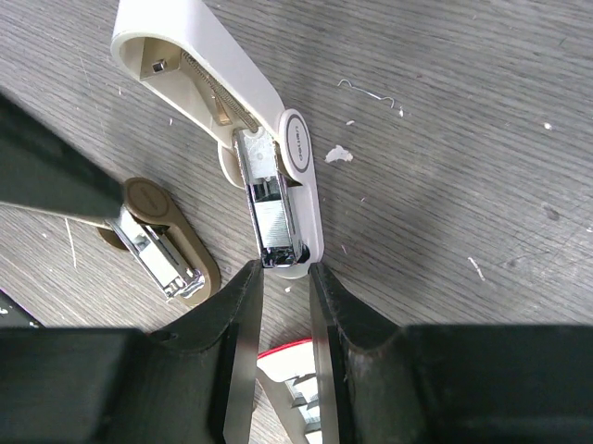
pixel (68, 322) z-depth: 0.237m
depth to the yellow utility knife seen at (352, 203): Not visible
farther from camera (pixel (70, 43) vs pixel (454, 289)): Pixel (70, 43)
